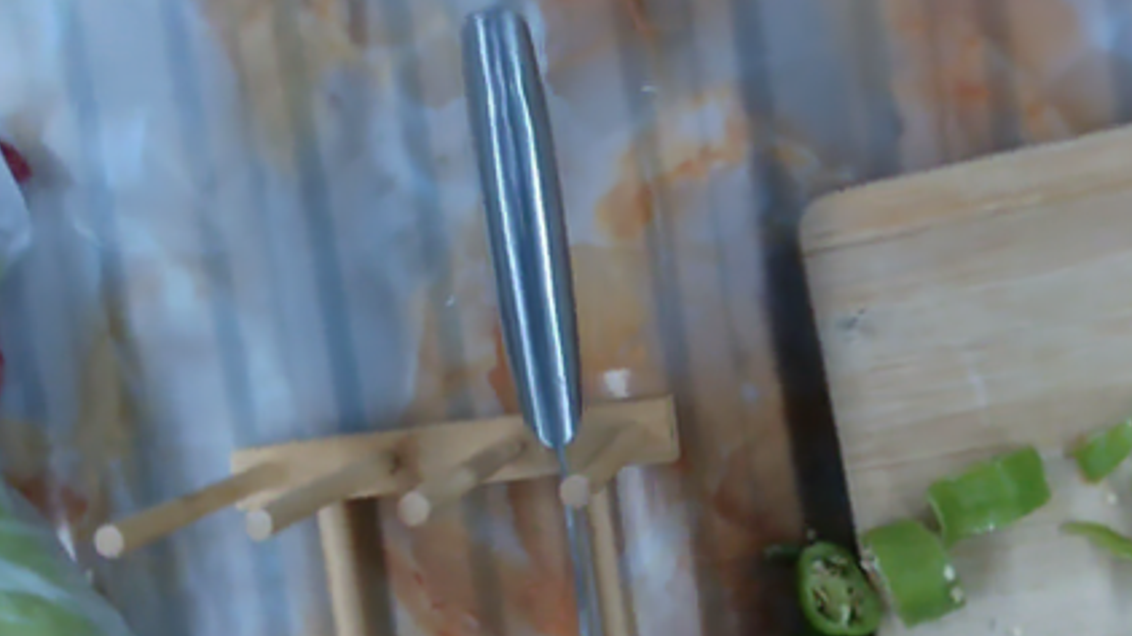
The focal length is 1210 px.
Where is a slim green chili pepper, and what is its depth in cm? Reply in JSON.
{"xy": [999, 489], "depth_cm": 38.1}
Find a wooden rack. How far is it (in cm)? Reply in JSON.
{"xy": [392, 468], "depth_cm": 41.6}
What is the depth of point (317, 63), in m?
0.428
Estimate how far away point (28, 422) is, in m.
0.455
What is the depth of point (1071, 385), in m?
0.390
